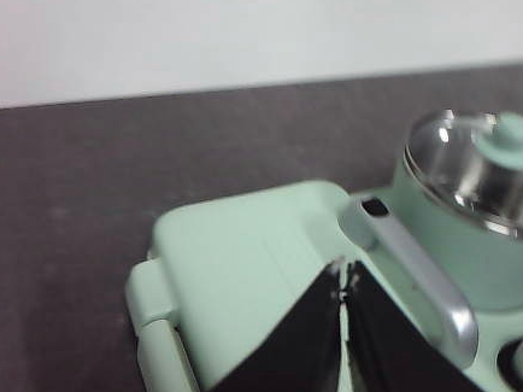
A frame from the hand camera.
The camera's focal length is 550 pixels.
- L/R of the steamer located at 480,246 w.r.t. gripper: right
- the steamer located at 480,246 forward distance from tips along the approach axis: 24.2 centimetres
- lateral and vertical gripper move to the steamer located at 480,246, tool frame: 9.7 centimetres to the right, 13.4 centimetres down
